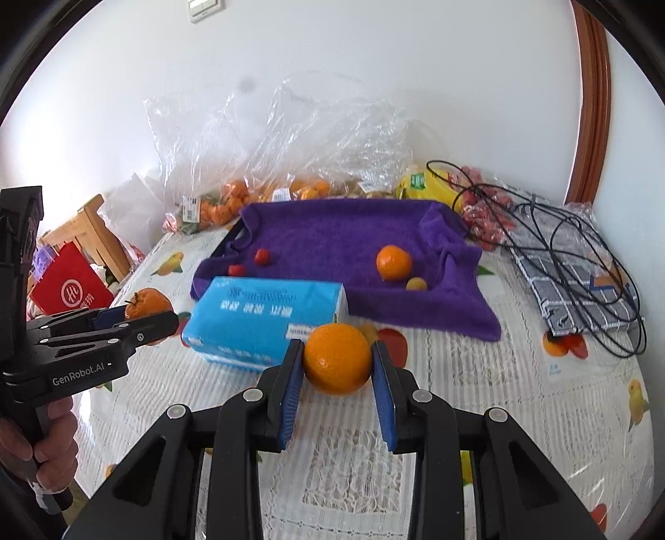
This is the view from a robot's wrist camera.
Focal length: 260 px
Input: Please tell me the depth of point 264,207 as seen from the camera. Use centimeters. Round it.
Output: About 44 cm from the camera.
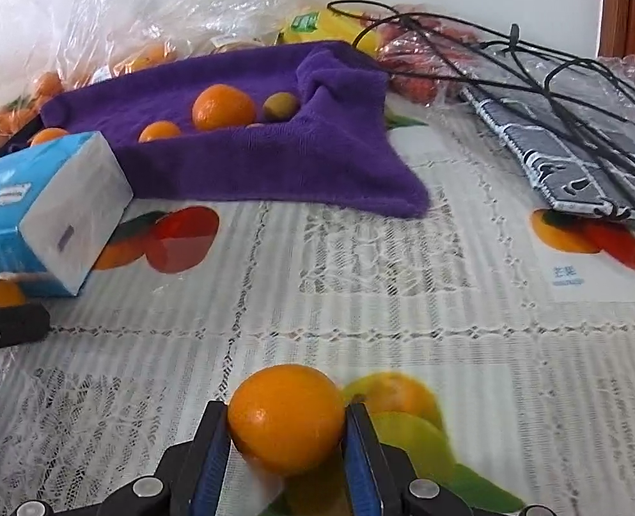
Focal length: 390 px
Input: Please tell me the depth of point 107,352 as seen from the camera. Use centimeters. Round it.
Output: About 15 cm from the camera.
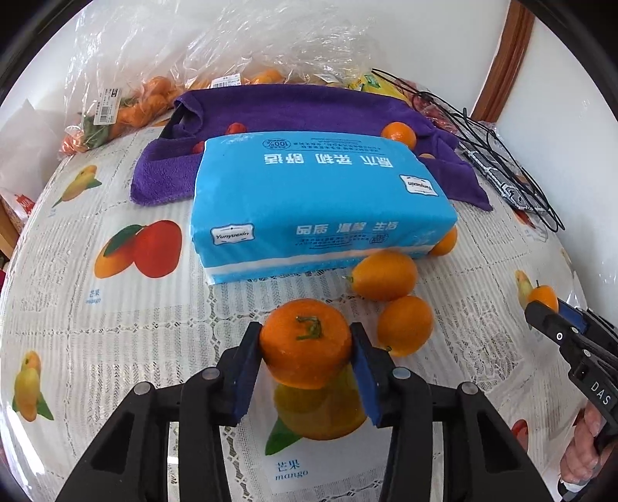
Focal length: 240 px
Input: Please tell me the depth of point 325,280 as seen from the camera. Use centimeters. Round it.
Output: About 16 cm from the camera.
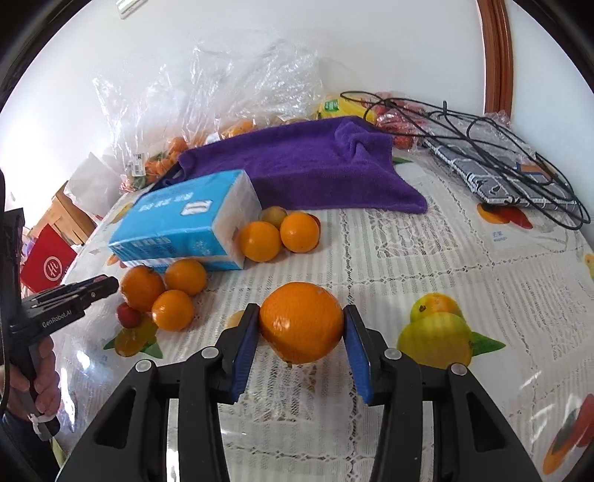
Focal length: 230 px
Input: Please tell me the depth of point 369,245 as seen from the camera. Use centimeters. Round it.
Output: About 19 cm from the camera.
